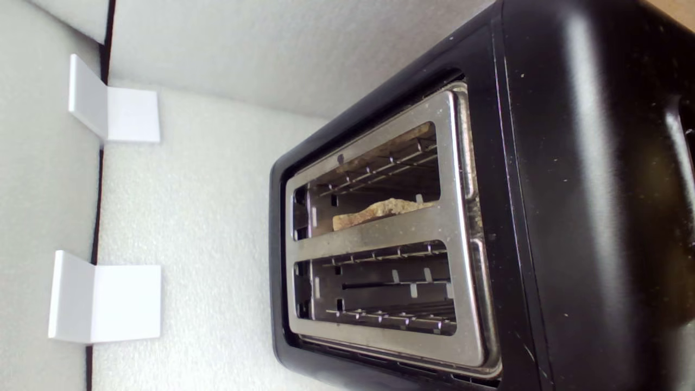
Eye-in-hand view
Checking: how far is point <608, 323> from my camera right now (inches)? About 5.6 in.
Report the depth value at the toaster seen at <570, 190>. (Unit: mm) About 156 mm.
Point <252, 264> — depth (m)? About 0.445 m.
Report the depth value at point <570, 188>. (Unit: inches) About 6.1 in.
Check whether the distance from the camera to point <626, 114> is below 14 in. Yep.
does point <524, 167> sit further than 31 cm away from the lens Nope.
